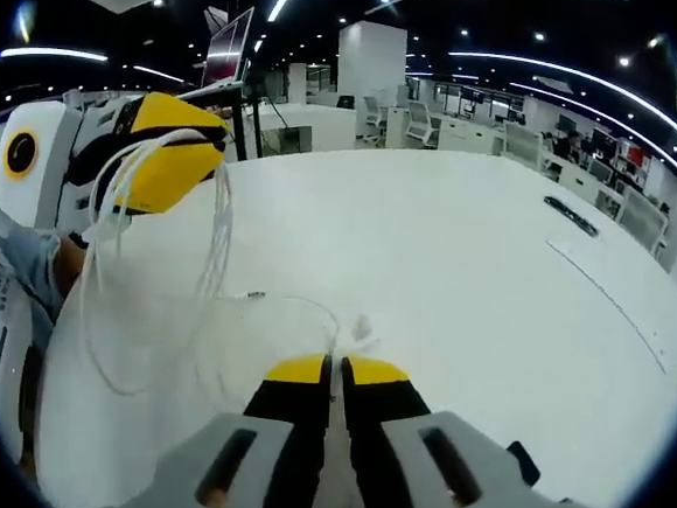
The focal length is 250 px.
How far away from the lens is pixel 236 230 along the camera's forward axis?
0.955ft

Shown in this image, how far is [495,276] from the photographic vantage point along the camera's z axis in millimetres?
235

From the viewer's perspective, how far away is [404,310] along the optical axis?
0.200 m

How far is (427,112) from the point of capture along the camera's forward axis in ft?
8.889

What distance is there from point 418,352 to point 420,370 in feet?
0.052

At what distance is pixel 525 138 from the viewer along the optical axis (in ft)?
5.044

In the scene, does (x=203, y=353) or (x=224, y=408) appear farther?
(x=203, y=353)

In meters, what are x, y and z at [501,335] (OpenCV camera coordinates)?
(0.143, 0.072, 0.173)

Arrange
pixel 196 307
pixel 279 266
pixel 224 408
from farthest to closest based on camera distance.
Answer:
1. pixel 279 266
2. pixel 196 307
3. pixel 224 408

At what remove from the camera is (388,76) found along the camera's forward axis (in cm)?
366.0

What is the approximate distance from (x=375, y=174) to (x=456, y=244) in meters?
0.249

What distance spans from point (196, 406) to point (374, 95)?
4769 millimetres

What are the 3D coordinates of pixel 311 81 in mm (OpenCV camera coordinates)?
(-599, -3822, 4446)

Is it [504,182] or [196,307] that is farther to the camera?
[504,182]

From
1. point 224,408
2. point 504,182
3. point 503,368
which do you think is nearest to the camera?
point 224,408

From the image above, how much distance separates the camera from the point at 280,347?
168 mm

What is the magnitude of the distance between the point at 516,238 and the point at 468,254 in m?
0.120

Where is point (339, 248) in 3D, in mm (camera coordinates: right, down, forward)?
(1, -6, 267)

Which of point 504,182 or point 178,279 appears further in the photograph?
point 504,182

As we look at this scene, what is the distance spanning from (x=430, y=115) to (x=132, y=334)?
11.725 ft

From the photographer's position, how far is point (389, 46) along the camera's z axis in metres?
3.335

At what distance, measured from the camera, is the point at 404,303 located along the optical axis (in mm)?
207

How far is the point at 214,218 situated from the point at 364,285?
0.224 metres
